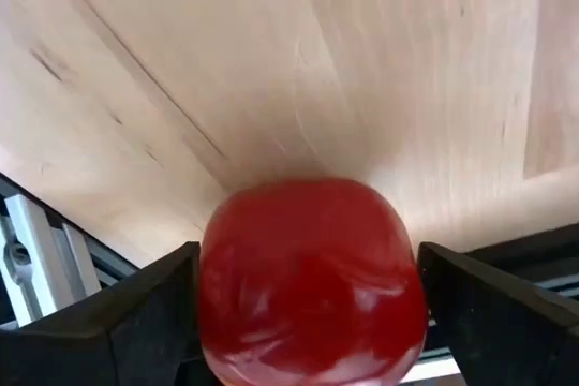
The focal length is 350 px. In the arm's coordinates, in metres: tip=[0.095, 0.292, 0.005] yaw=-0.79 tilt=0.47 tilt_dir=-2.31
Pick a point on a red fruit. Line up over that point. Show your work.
Red fruit: pixel (307, 283)
Spot straight below the gripper: (316, 254)
Gap right in the picture ~ -0.006 m
Gap up in the picture ~ 0.017 m, ignoring height (the point only appears below the landing spot because of the viewpoint)
Picture right, in the arm's axes = (cos(yaw), sin(yaw)) = (cos(-0.79), sin(-0.79)) = (0.704, -0.710)
Picture up, in the arm's axes = (-sin(yaw), cos(yaw)) = (0.710, 0.704)
Move = gap right * picture right + gap up * picture up = -0.006 * (0.704, -0.710) + 0.017 * (0.710, 0.704) = (0.008, 0.016) m
Goal = tip + move = (0.095, 0.292) + (0.008, 0.016) = (0.103, 0.308) m
Length of the move = sqrt(0.008**2 + 0.016**2) = 0.018 m
Lined up before moving (within 0.02 m)? 0.018 < 0.02, so yes
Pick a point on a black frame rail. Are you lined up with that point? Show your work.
Black frame rail: pixel (548, 249)
Spot straight below the gripper: (316, 254)
Gap right in the picture ~ 0.093 m
Gap up in the picture ~ -0.021 m
Picture right, in the arm's axes = (cos(yaw), sin(yaw)) = (cos(-0.79), sin(-0.79)) = (0.704, -0.710)
Picture up, in the arm's axes = (-sin(yaw), cos(yaw)) = (0.710, 0.704)
Move = gap right * picture right + gap up * picture up = 0.093 * (0.704, -0.710) + (-0.021) * (0.710, 0.704) = (0.051, -0.081) m
Goal = tip + move = (0.095, 0.292) + (0.051, -0.081) = (0.146, 0.211) m
Length of the move = sqrt(0.051**2 + (-0.081)**2) = 0.096 m
Lined up (within 0.02 m)? 0.096 >= 0.02, so no
